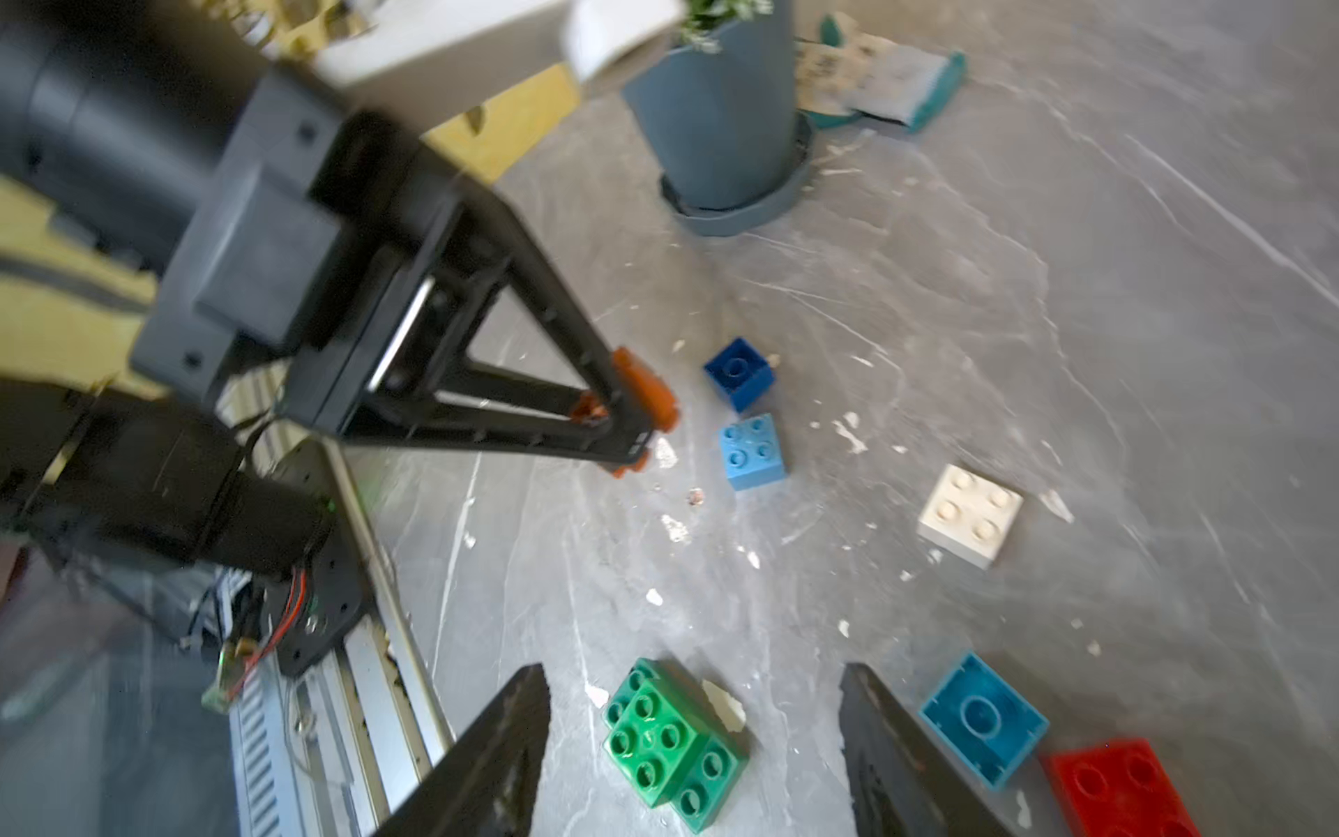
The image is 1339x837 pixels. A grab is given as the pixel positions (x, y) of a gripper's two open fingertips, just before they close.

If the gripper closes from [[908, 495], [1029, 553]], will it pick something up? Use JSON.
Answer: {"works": true}

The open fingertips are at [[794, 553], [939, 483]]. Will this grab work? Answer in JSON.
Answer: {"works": false, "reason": "finger_hits_object"}

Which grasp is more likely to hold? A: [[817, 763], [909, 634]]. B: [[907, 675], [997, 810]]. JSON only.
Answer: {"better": "B", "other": "misses"}

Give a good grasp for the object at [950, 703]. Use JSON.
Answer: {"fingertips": [[930, 771], [1015, 665]]}

